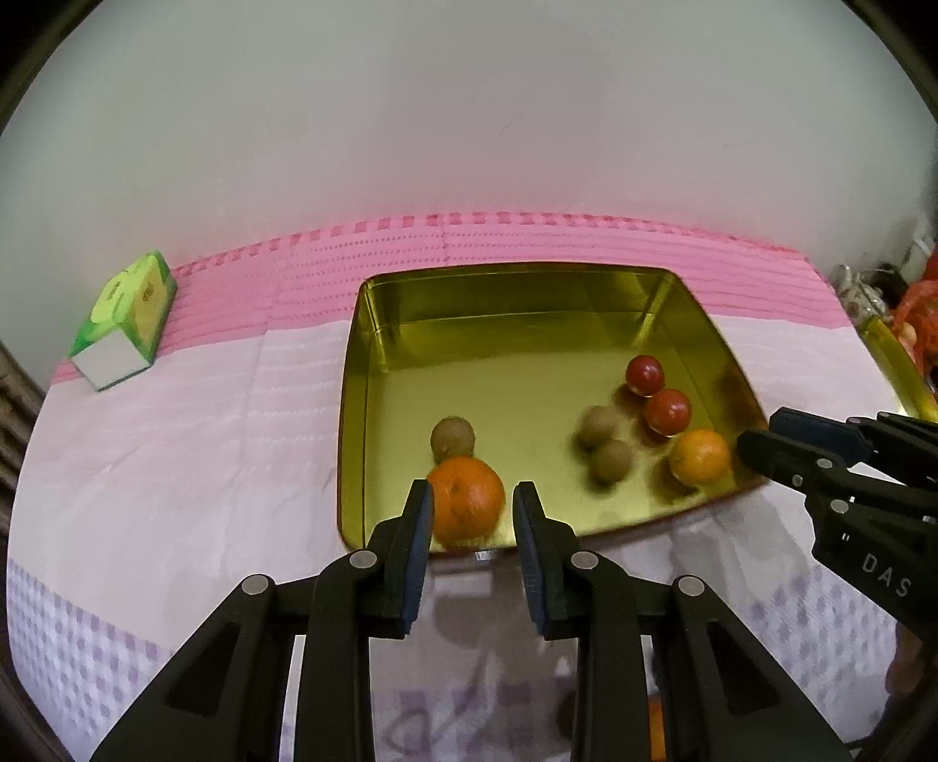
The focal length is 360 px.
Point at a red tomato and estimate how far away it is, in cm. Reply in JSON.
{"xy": [669, 408], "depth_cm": 19.6}
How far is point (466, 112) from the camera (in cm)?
26.8
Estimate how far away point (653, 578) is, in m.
0.16
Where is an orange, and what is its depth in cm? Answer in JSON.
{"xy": [698, 459], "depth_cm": 17.2}
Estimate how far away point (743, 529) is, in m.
0.17
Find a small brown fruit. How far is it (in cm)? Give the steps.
Pixel: (454, 438)
Opposite edges: (430, 442), (473, 434)
Size in the image = √((473 − 430)² + (442 − 434)²) = 44 px
Real size ≈ 2.4 cm
Distance = focal length × real size ÷ size in the image = 360 × 2.4 ÷ 44 = 19.6 cm
